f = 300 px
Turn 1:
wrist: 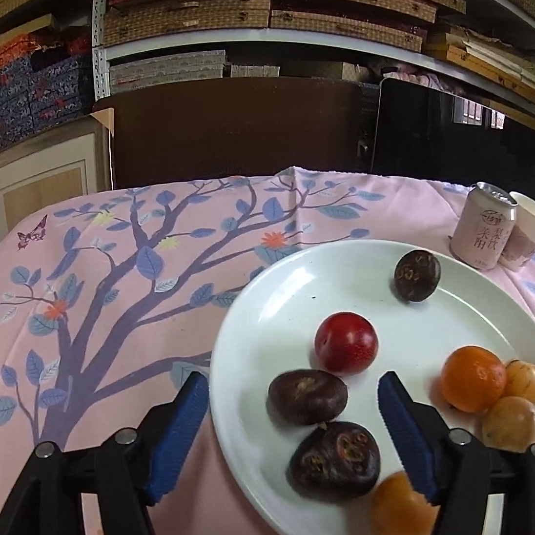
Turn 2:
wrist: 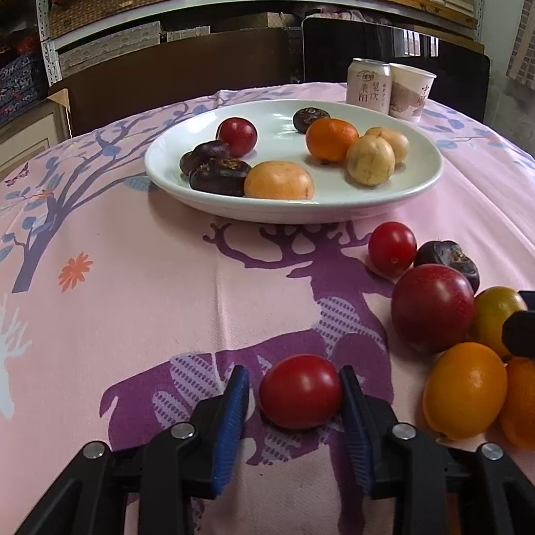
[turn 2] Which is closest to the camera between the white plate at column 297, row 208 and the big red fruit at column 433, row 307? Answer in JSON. {"value": "big red fruit"}
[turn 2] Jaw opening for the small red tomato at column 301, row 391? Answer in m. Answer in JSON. {"value_m": 0.031}
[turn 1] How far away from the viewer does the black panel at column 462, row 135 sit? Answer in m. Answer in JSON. {"value_m": 0.845}
